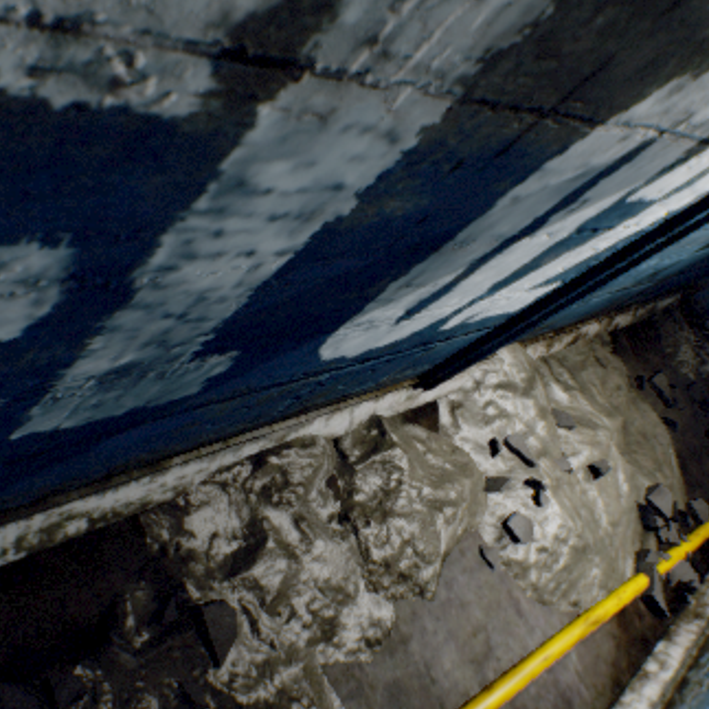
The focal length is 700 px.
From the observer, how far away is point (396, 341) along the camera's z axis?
6.31 ft

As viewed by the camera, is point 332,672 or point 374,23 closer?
point 374,23

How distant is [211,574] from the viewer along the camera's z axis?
2038mm

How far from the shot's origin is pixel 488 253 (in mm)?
1490

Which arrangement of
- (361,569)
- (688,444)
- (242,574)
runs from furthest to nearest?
(688,444), (361,569), (242,574)

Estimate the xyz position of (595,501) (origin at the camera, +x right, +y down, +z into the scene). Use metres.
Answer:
(1.21, 0.74, 3.45)

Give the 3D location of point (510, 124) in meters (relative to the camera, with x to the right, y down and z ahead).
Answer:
(0.20, -0.29, 0.91)

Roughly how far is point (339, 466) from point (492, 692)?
996mm

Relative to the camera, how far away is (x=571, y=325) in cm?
396

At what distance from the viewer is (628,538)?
355 centimetres

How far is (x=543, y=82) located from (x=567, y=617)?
2.75m

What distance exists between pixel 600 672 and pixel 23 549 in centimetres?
248

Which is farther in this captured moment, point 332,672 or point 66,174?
point 332,672

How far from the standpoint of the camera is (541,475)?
126 inches

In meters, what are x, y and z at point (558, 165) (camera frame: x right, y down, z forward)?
(0.33, -0.30, 1.16)

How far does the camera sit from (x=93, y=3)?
0.44 m

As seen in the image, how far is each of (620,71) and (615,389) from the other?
11.4 feet

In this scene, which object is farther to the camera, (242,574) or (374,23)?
(242,574)

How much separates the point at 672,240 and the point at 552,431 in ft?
4.65

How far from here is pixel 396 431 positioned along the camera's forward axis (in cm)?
280

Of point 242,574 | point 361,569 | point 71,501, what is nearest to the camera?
point 71,501

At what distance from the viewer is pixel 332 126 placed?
0.71m

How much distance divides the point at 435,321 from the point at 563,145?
34.6 inches
